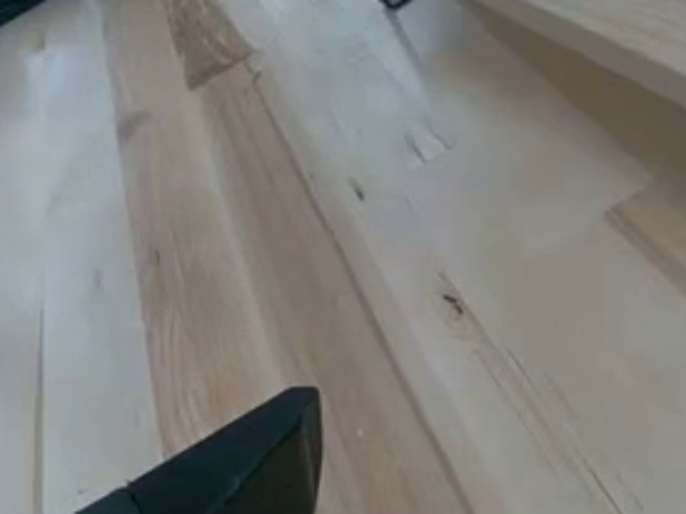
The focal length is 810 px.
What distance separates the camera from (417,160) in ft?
1.005

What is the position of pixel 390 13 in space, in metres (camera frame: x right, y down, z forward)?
(0.024, -0.119, 0.400)

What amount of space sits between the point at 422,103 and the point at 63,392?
6.94 inches

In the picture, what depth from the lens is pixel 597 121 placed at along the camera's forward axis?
27.4 centimetres

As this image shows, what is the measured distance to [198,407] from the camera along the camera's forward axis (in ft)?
0.882

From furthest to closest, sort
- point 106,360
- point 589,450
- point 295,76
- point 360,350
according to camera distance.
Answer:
point 295,76 → point 106,360 → point 360,350 → point 589,450

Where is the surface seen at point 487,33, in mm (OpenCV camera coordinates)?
(63, -96, 346)

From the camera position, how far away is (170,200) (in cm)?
37.1

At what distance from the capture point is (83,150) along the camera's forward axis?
1.474ft

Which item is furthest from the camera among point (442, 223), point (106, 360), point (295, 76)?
point (295, 76)

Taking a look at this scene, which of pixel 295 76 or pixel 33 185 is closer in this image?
pixel 295 76

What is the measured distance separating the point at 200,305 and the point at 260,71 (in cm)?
15.9

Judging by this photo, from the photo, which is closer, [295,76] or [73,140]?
[295,76]

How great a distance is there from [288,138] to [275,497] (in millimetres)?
286

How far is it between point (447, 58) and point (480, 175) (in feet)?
0.282

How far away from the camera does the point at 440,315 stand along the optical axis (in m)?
0.246

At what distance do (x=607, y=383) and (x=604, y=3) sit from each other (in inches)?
4.49

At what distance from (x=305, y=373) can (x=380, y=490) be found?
5.4 centimetres

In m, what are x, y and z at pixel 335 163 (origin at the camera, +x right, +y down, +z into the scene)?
(-0.002, -0.037, 0.331)

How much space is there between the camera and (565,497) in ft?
0.609

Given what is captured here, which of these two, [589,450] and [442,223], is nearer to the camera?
[589,450]

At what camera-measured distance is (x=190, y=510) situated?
0.072m

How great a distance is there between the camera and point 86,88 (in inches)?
20.08
